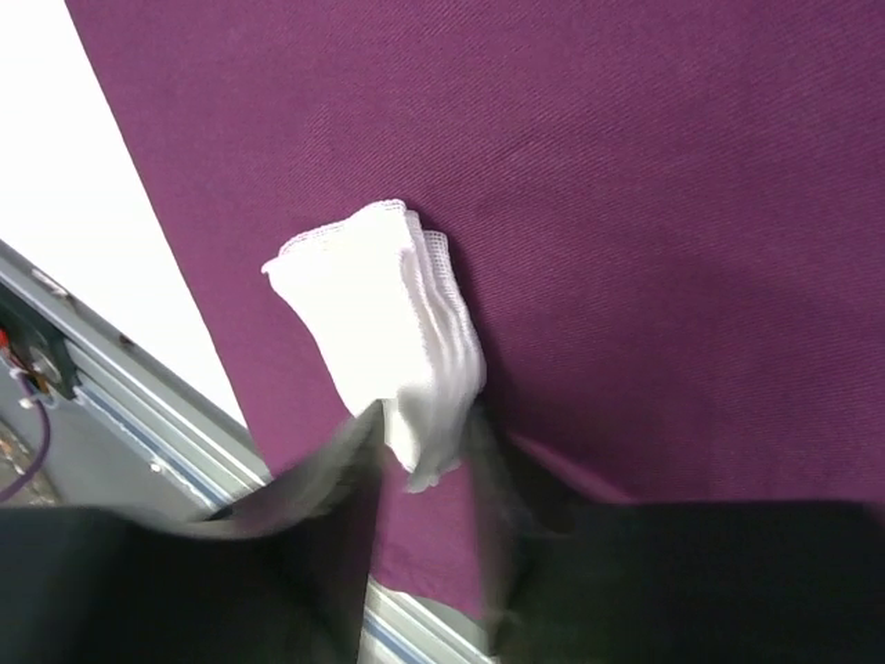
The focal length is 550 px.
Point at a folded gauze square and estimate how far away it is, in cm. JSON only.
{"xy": [374, 318], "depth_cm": 13.6}
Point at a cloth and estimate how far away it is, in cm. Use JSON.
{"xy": [622, 208], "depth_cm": 9.8}
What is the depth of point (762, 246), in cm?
8.8
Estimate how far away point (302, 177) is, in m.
0.141
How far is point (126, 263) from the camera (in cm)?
23.3
